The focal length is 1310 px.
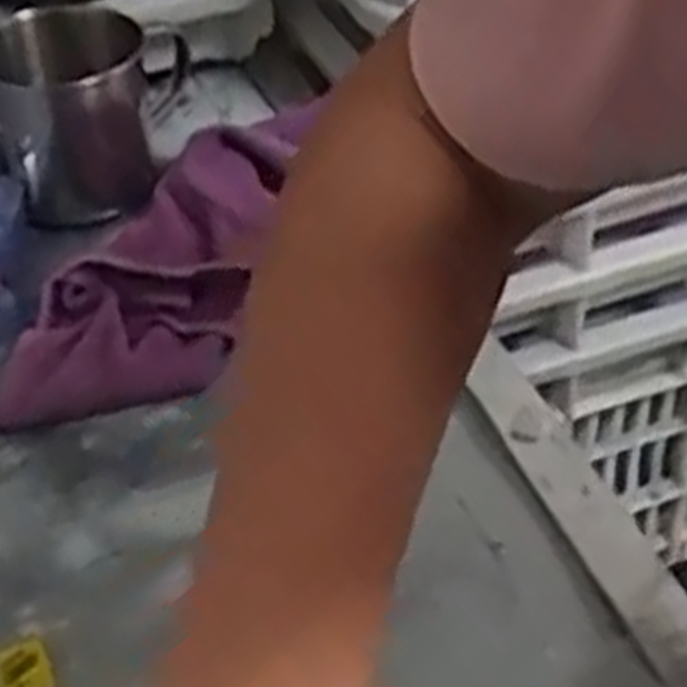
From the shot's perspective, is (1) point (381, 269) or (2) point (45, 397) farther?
(2) point (45, 397)

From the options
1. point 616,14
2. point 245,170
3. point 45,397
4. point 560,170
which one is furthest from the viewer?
point 245,170

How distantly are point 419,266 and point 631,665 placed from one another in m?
0.162

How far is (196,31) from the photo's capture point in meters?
0.679

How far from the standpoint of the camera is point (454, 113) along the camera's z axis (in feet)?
1.174

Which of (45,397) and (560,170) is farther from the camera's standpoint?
(45,397)

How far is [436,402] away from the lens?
0.359 m

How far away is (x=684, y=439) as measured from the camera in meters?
0.943

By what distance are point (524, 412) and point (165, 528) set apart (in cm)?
14.7

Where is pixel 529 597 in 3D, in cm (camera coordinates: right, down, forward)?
(6.3, 8.7, 46.0)

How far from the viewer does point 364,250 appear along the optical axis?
361 millimetres

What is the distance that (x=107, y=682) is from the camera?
0.432 meters

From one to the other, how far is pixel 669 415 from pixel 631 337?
13.7 cm

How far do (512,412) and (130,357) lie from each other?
0.156 meters

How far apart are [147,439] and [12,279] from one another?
0.420ft

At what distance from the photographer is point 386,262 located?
0.360 m

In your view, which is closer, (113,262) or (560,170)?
(560,170)

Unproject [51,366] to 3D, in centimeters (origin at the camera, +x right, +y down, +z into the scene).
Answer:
(-12.0, 0.9, 53.6)

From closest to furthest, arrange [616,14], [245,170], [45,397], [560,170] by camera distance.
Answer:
[616,14] → [560,170] → [45,397] → [245,170]

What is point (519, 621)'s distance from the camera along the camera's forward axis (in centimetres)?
45.3

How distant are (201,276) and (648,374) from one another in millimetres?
392

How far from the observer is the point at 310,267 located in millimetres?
365

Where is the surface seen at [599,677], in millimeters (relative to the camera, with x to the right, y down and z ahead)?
(82, 107, 434)
